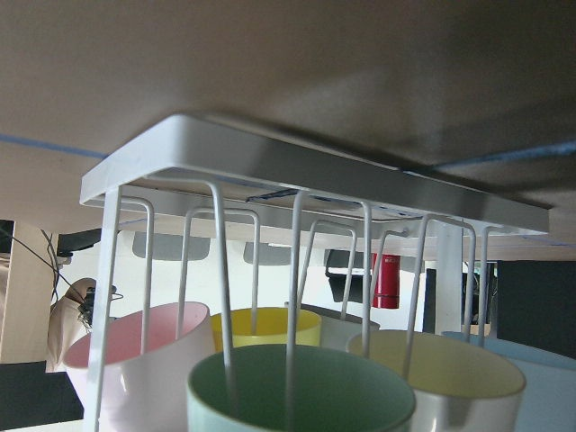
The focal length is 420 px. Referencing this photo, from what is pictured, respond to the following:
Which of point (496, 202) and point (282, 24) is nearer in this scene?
point (282, 24)

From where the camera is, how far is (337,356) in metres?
0.170

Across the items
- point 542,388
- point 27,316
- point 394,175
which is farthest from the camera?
point 27,316

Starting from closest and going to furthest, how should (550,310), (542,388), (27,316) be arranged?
(542,388) → (550,310) → (27,316)

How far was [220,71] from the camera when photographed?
3.55 inches

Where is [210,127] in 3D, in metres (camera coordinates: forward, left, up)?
(0.116, 0.022, 0.025)

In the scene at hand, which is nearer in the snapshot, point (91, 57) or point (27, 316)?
point (91, 57)

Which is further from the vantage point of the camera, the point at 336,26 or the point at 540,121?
the point at 540,121

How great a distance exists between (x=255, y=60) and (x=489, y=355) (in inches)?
6.93

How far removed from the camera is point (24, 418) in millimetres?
987

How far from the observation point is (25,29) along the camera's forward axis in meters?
0.077

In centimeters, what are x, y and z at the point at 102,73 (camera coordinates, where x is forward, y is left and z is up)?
(9.4, 4.2, 3.3)

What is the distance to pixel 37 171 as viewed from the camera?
0.673ft

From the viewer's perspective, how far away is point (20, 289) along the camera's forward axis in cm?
101.1

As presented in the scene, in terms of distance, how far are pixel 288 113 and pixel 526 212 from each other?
0.173 m

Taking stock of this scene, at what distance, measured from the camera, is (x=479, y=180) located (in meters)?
0.179

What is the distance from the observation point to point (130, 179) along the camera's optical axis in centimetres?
13.9

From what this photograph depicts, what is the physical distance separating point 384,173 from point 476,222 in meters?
0.126

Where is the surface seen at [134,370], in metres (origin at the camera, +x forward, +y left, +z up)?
(0.189, 0.070, -0.069)

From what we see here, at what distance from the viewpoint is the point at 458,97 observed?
9.7cm

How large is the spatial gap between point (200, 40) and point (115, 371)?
0.162 metres

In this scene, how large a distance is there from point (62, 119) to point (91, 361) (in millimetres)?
91

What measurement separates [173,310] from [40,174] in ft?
0.358
